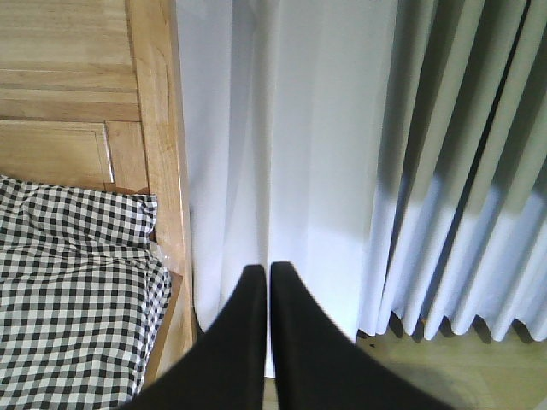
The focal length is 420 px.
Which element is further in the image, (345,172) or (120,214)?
(345,172)

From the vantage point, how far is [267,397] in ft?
3.656

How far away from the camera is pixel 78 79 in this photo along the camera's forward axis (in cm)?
71.9

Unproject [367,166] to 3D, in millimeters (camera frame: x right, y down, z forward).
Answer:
(216, -44, 886)

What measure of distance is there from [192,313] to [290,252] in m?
0.275

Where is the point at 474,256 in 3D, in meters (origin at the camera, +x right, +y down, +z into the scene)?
(0.576, 0.188, 1.171)

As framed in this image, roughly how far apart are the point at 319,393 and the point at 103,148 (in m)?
0.786

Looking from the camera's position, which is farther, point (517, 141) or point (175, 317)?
point (517, 141)

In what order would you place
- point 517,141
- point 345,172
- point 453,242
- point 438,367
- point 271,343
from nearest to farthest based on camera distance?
1. point 271,343
2. point 345,172
3. point 517,141
4. point 453,242
5. point 438,367

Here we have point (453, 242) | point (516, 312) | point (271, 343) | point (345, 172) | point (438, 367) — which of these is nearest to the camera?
point (271, 343)

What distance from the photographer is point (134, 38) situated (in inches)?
26.75

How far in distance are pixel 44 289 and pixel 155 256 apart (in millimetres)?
221

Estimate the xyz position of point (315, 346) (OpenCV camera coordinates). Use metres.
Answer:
(0.009, 0.028, 0.076)

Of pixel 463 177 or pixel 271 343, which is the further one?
pixel 463 177

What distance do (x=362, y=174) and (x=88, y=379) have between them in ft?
2.019

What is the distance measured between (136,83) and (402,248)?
771 mm

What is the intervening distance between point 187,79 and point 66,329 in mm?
488

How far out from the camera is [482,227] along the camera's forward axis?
3.684 feet

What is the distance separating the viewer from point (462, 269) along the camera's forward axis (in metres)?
1.191

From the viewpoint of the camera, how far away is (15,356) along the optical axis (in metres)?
0.581

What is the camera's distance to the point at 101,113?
2.451ft

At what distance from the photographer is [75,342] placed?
59.3cm

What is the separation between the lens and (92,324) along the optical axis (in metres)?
0.617
